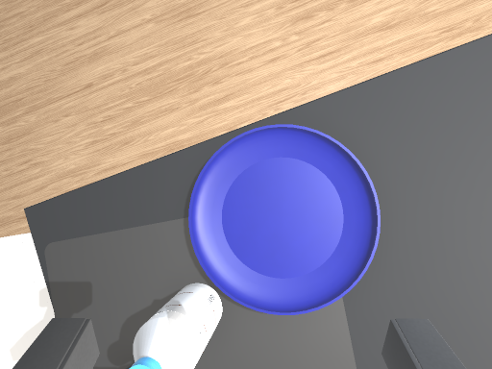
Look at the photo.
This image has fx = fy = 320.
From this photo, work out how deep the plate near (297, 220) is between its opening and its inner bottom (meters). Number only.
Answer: 0.023
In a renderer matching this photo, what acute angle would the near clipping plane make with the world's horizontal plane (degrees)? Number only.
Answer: 8
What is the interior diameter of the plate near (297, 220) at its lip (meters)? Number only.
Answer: 0.237
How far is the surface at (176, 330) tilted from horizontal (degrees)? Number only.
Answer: 58
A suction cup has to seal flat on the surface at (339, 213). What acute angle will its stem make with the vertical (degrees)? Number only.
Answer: 2
